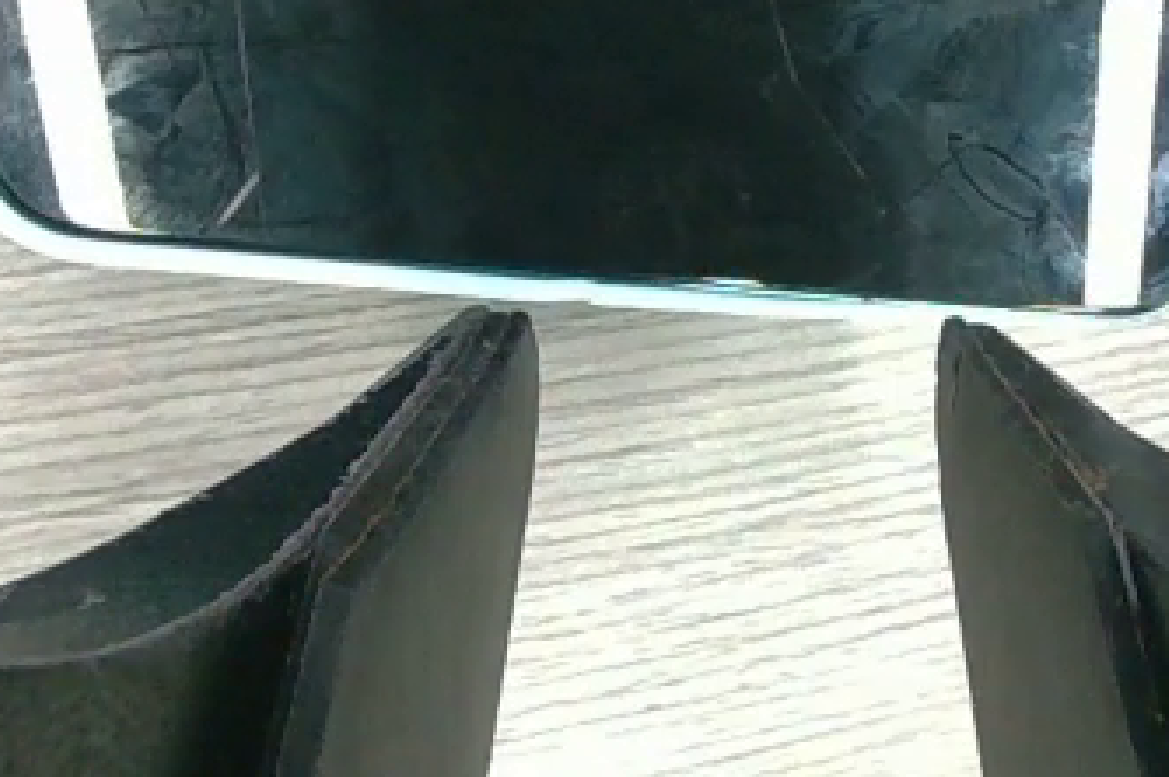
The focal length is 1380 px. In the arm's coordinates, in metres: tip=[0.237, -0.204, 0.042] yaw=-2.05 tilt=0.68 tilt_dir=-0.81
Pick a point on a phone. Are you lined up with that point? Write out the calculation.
Phone: pixel (603, 43)
Spot straight below the gripper: (685, 295)
Offset right in the image ≈ -0.010 m
Offset up in the image ≈ 0.032 m
Image right, in the arm's axes = (cos(yaw), sin(yaw)) = (cos(-2.05), sin(-2.05)) = (-0.461, -0.887)
Image up, in the arm's axes = (-sin(yaw), cos(yaw)) = (0.887, -0.461)
Move = offset right × image right + offset up × image up = -0.010 × (-0.461, -0.887) + 0.032 × (0.887, -0.461) = (0.033, -0.006) m
Goal = tip + move = (0.237, -0.204) + (0.033, -0.006) = (0.270, -0.210) m
Length of the move = √(0.033² + (-0.006)²) = 0.034 m
Lined up (within 0.02 m)? 0.034 ≥ 0.02, so no
